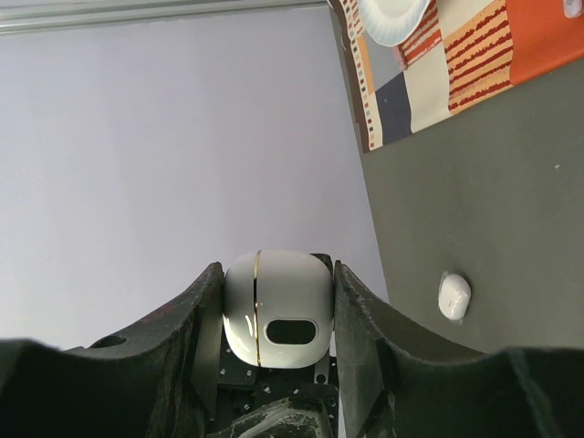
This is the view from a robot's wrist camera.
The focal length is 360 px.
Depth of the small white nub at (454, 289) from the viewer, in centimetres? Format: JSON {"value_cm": 45.5}
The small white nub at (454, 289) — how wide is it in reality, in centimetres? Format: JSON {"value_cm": 3.9}
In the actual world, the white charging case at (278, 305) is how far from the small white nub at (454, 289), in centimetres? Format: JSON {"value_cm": 39.0}
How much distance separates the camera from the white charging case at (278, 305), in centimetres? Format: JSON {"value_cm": 13.4}
